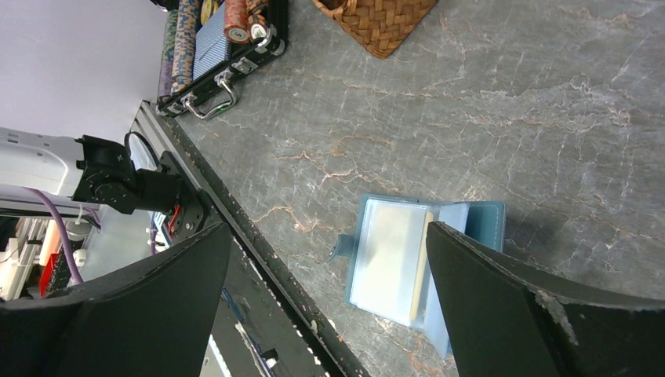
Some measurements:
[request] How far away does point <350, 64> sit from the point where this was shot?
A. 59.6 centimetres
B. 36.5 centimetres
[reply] B
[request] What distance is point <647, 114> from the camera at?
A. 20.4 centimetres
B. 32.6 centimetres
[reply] A
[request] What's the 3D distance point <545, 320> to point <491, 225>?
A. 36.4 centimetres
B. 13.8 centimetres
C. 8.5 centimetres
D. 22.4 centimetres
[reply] B
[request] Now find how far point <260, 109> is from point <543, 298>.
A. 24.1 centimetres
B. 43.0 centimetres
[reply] B
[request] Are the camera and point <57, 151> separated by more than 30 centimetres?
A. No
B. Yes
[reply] B
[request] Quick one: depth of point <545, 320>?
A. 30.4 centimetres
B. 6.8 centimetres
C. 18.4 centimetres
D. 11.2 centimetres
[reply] B
